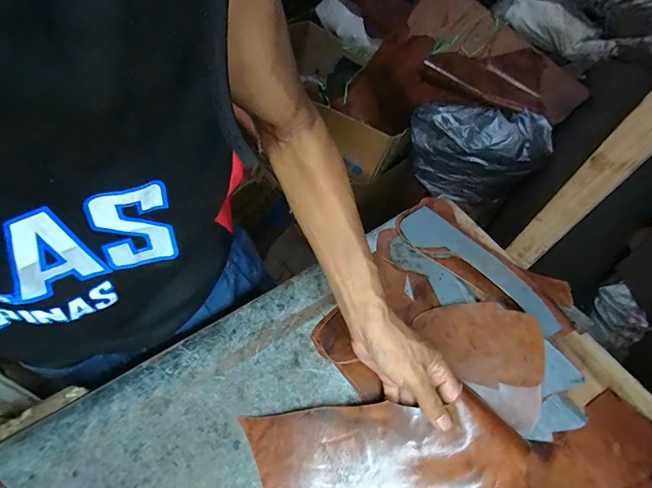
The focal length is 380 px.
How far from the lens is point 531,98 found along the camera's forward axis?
1.105 meters

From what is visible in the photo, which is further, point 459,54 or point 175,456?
point 459,54

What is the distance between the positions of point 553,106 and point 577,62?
0.177 meters

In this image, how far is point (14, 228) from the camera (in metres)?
0.232

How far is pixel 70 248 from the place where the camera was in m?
0.265

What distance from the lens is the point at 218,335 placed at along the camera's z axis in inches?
18.25

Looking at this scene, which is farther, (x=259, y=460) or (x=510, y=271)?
(x=510, y=271)

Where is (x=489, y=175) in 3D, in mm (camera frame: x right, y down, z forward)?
(500, -210, 1169)

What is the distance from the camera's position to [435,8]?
133.5cm

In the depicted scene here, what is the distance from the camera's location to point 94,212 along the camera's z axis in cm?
26.2

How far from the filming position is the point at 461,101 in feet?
3.820

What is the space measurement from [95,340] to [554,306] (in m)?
0.601

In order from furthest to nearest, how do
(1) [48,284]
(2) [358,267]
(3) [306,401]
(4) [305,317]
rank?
(4) [305,317], (3) [306,401], (2) [358,267], (1) [48,284]

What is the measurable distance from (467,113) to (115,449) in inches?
45.51

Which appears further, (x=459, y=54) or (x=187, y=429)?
(x=459, y=54)

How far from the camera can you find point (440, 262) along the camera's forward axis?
0.517 metres

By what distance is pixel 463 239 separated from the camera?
0.520 metres

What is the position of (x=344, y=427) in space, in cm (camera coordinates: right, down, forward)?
(2.0, 19.4, 40.3)

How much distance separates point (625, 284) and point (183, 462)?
4.275 feet

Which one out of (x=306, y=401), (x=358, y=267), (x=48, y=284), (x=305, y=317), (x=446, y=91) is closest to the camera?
(x=48, y=284)

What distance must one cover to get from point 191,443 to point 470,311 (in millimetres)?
352

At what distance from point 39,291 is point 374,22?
5.132 feet

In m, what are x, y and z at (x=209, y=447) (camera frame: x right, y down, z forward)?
(-0.124, 0.218, 0.407)
